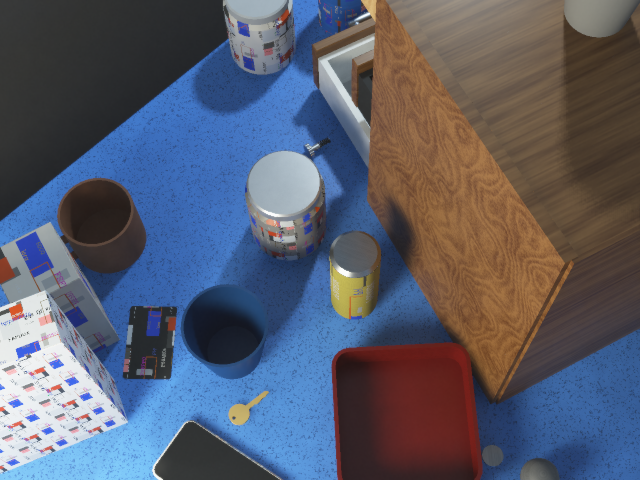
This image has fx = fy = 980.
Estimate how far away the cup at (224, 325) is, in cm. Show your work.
Actual size ≈ 9.4 cm
Opposite edges: (213, 371), (234, 285)
Apparent size = √((234 − 213)² + (371 − 285)²) = 89 px
Distance = focal length × actual size ÷ apparent size = 980 × 9.4 ÷ 89 = 103.5 cm
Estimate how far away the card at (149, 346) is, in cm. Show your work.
Actual size ≈ 8.4 cm
Opposite edges: (146, 378), (153, 306)
Apparent size = √((153 − 146)² + (378 − 306)²) = 72 px
Distance = focal length × actual size ÷ apparent size = 980 × 8.4 ÷ 72 = 114.3 cm
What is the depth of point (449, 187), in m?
0.873
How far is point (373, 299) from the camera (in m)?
1.079
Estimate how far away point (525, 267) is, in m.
0.788
